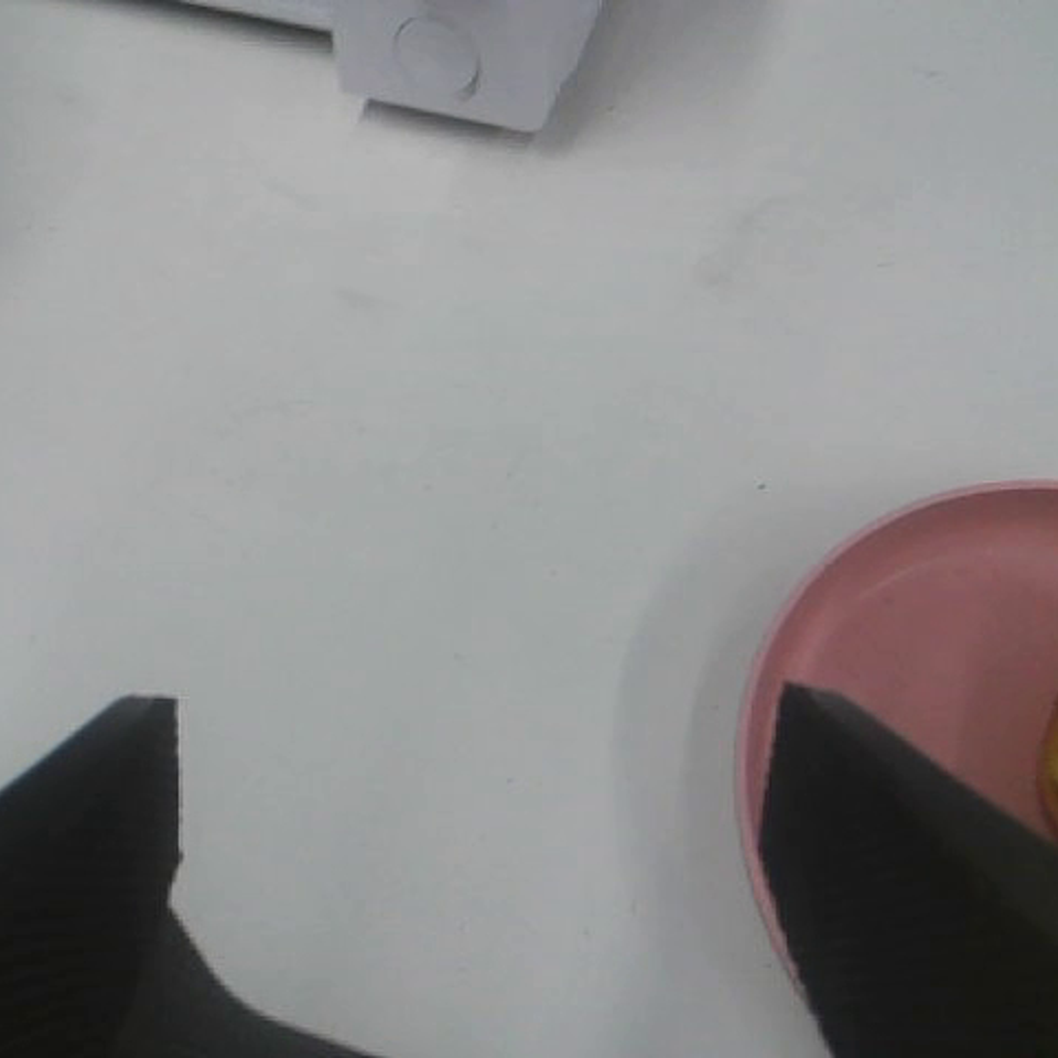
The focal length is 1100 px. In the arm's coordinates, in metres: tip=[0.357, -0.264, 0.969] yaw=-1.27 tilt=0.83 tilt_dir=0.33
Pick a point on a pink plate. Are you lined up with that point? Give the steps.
Pink plate: at (953, 618)
Going straight down, the gripper lands at: (480, 942)
Gap right in the image ≈ 0.155 m
Gap up in the image ≈ 0.098 m
Image right, in the arm's axes = (cos(yaw), sin(yaw)) = (cos(-1.27), sin(-1.27)) = (0.296, -0.955)
Image up, in the arm's axes = (-sin(yaw), cos(yaw)) = (0.955, 0.296)
Move = gap right × image right + gap up × image up = 0.155 × (0.296, -0.955) + 0.098 × (0.955, 0.296) = (0.139, -0.119) m
New position = tip + move = (0.357, -0.264) + (0.139, -0.119) = (0.496, -0.383) m
Distance to move = √(0.139² + (-0.119)²) = 0.183 m
Lined up (within 0.02 m)? 0.183 ≥ 0.02, so no
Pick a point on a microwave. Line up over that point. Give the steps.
Microwave: at (479, 60)
Going straight down, the gripper lands at: (480, 942)
Gap right in the image ≈ 0.002 m
Gap up in the image ≈ 0.326 m
Image right, in the arm's axes = (cos(yaw), sin(yaw)) = (cos(-1.27), sin(-1.27)) = (0.296, -0.955)
Image up, in the arm's axes = (-sin(yaw), cos(yaw)) = (0.955, 0.296)
Move = gap right × image right + gap up × image up = 0.002 × (0.296, -0.955) + 0.326 × (0.955, 0.296) = (0.312, 0.095) m
New position = tip + move = (0.357, -0.264) + (0.312, 0.095) = (0.669, -0.169) m
Distance to move = √(0.312² + 0.095²) = 0.326 m
Lined up before moving (within 0.02 m)? 0.326 ≥ 0.02, so no
